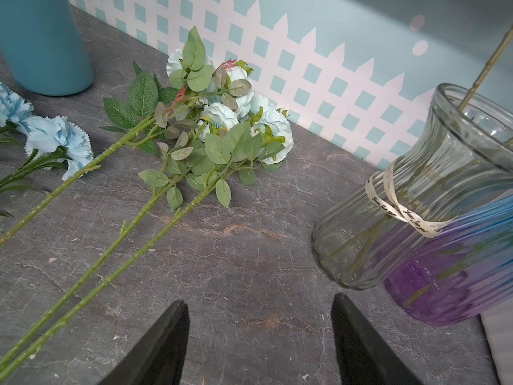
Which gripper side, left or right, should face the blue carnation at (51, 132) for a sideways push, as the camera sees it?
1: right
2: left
2
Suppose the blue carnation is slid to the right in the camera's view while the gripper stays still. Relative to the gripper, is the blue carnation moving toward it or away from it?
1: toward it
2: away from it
1
